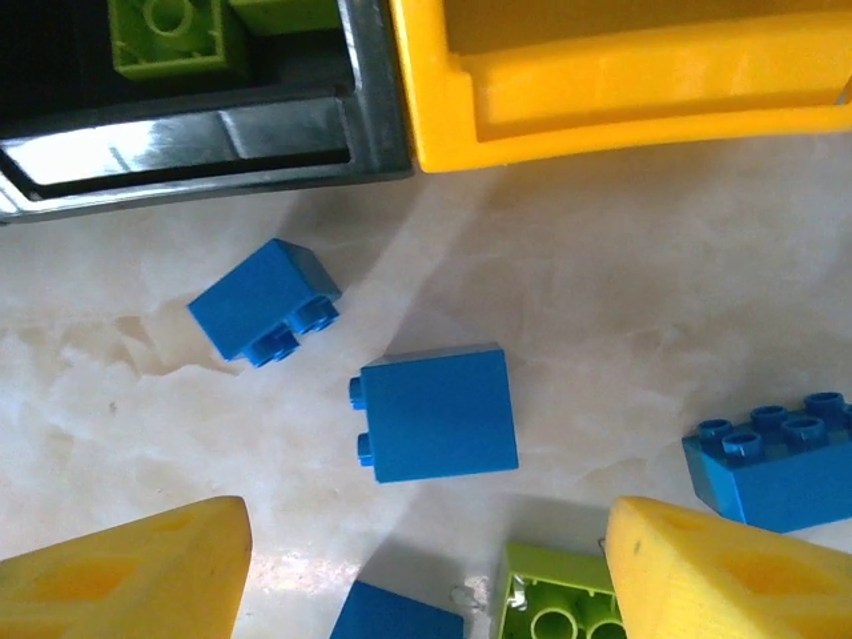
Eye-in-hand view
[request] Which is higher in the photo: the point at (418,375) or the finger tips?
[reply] the point at (418,375)
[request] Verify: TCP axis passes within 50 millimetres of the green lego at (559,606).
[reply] no
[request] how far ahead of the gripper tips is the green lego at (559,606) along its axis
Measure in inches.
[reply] 1.1 inches
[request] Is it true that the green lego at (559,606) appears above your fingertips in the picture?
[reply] no
